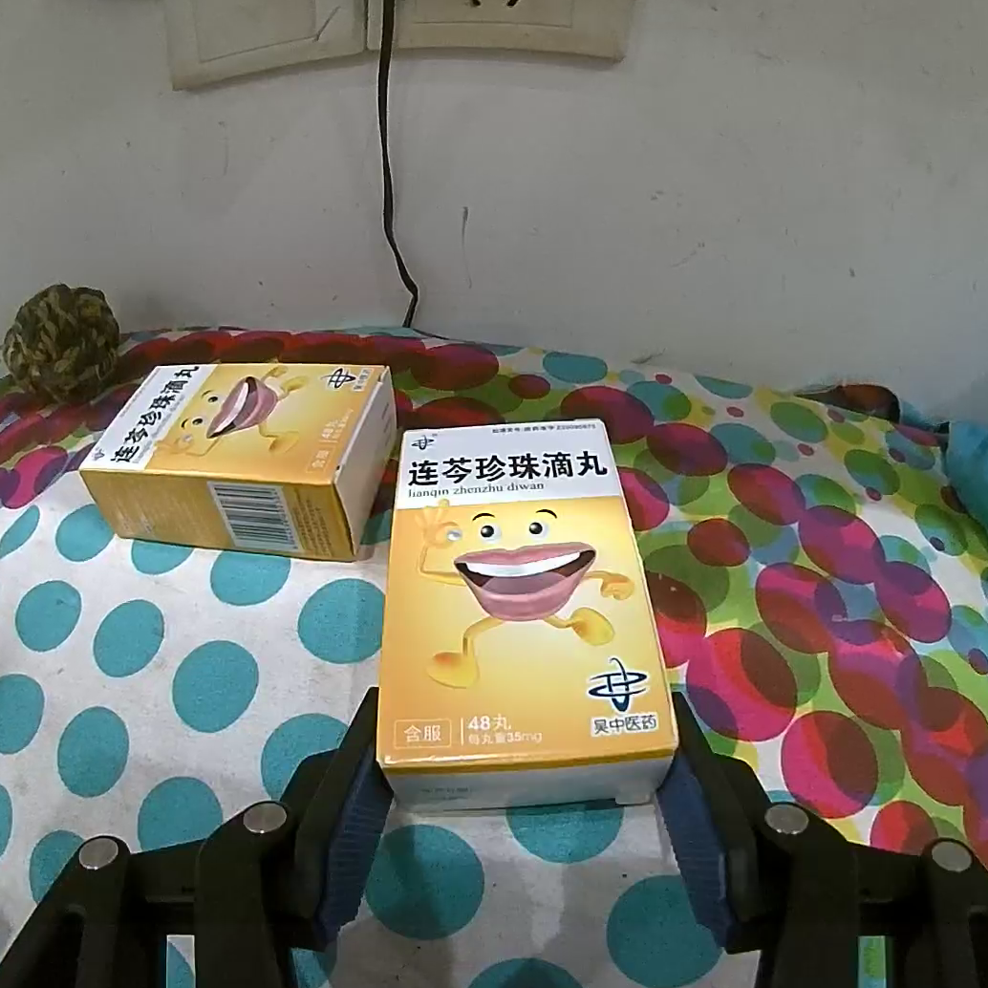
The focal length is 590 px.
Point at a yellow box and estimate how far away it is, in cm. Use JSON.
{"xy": [519, 606], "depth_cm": 11.0}
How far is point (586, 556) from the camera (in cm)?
11.8
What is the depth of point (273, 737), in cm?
11.9
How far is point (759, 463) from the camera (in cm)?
18.5
